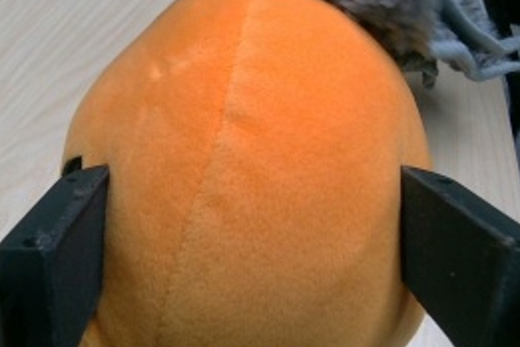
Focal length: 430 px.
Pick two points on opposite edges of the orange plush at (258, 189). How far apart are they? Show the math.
True span ≈ 5.9 cm
Edge pixels: (110, 189), (399, 189)
Span in the image = 399 − 110 = 289 px
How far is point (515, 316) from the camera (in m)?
0.066
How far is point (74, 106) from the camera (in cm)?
25.2
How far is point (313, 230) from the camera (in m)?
0.079
